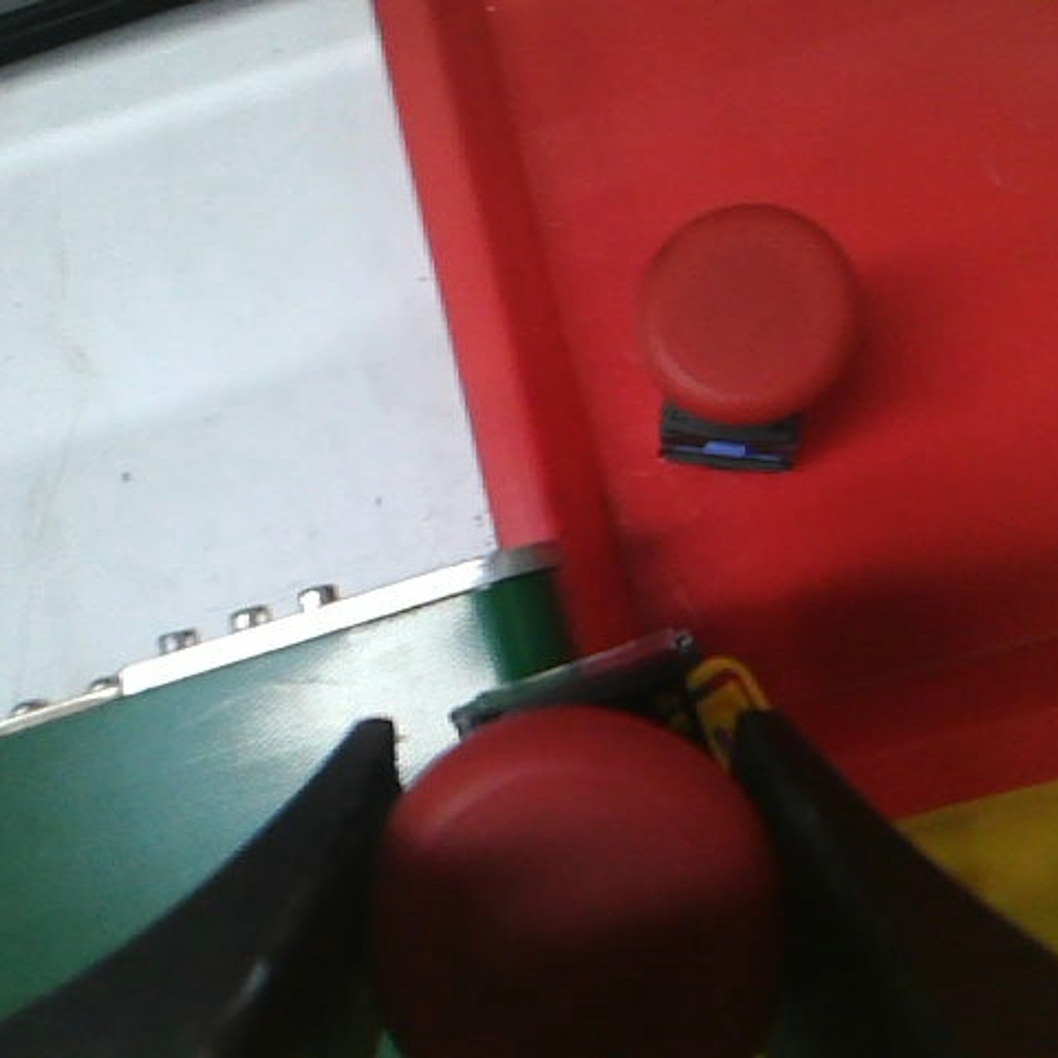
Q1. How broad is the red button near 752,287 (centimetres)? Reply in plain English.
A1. I'd say 3.7 centimetres.

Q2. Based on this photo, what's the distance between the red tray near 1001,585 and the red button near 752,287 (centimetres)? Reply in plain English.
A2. I get 10.4 centimetres.

